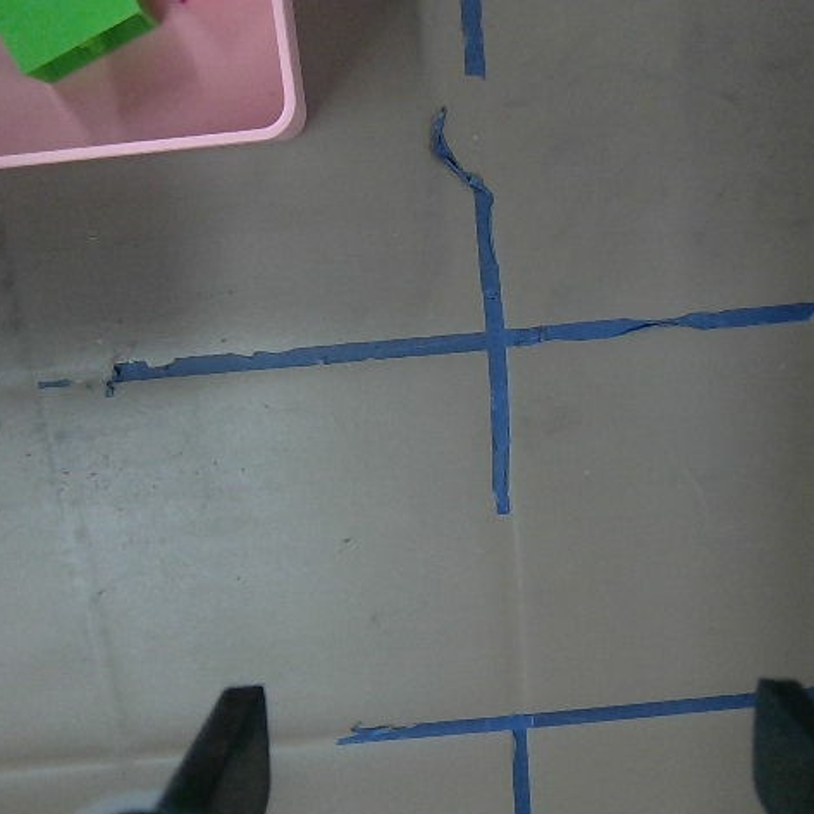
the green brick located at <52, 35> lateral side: left
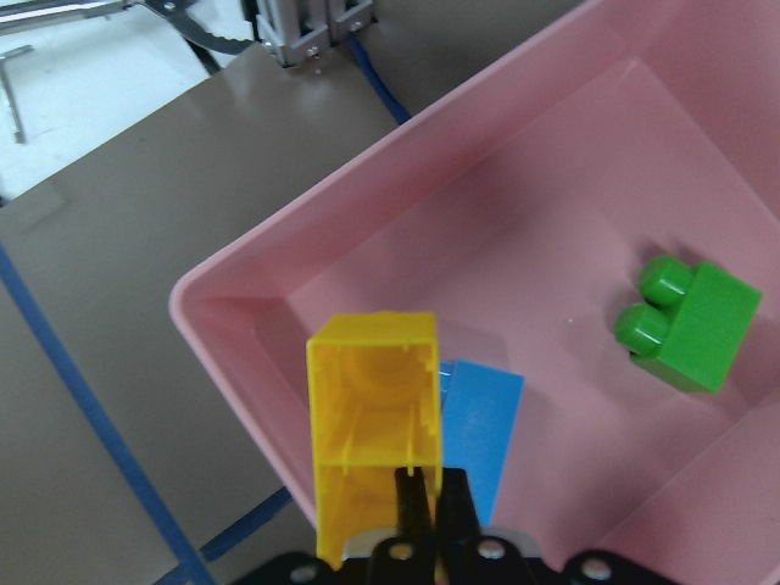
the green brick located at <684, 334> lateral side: right
